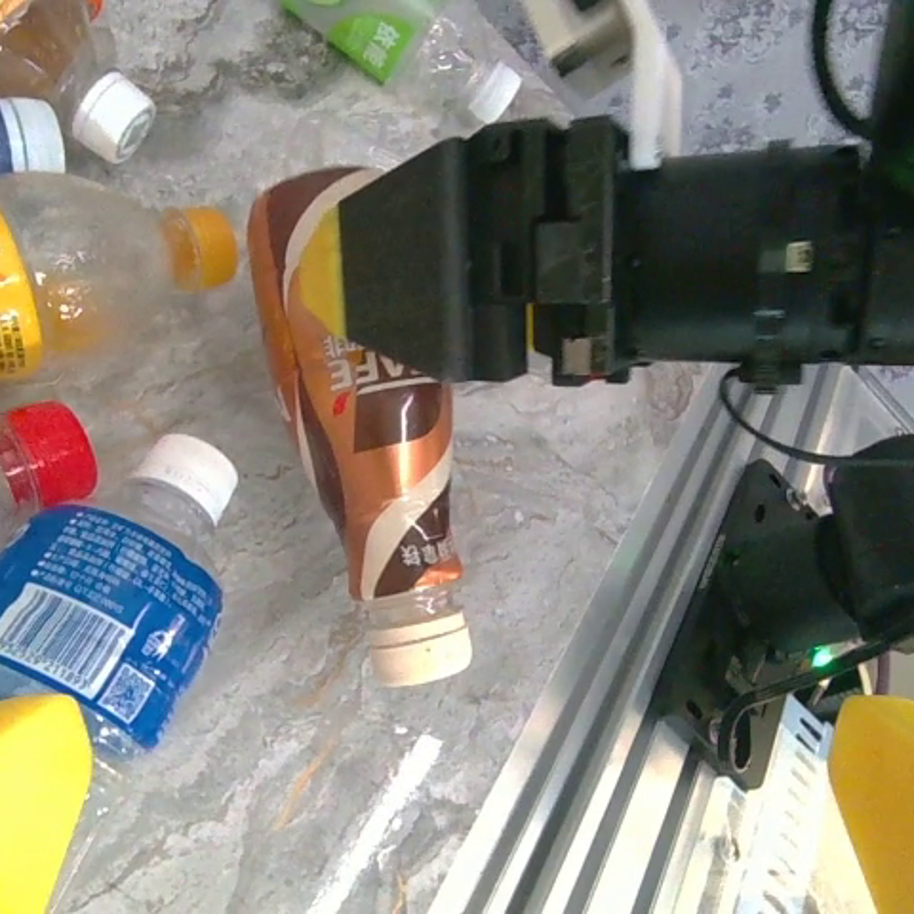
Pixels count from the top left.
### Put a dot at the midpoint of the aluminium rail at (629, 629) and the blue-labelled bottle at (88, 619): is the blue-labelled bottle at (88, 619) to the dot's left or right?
left

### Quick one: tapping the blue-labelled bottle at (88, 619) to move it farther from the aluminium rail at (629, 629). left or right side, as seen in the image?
right

